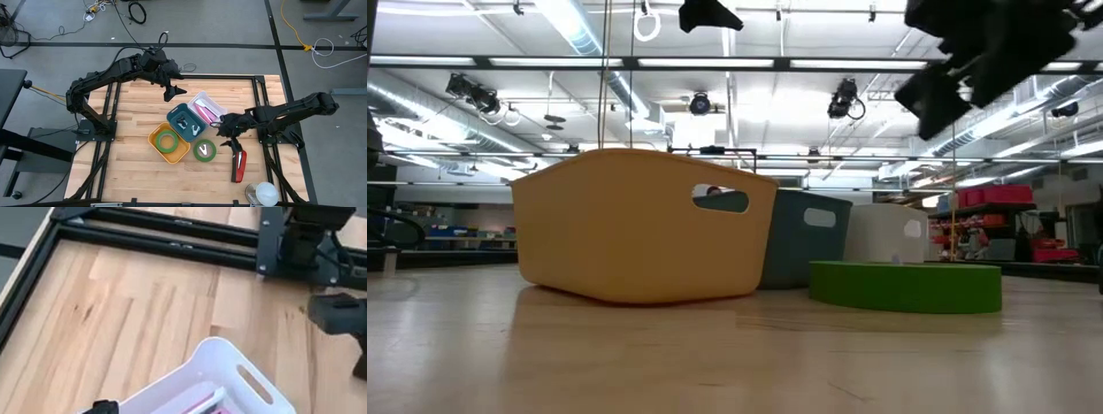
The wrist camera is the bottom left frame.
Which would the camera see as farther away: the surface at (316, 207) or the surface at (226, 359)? surface at (316, 207)
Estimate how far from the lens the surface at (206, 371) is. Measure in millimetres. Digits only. 489
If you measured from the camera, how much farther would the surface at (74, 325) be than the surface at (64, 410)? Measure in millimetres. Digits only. 81
